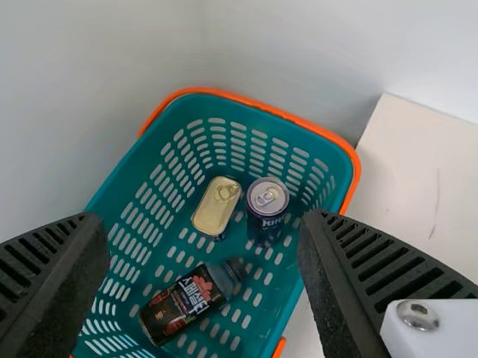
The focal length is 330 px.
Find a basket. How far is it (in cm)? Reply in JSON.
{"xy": [205, 135], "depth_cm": 53.1}
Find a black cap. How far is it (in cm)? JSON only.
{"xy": [236, 263], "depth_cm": 50.6}
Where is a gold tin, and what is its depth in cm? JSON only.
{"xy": [212, 214], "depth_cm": 53.7}
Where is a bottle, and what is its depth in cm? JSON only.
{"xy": [208, 286], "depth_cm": 47.0}
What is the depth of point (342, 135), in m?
0.63
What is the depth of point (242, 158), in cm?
56.4
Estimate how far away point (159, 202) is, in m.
0.51
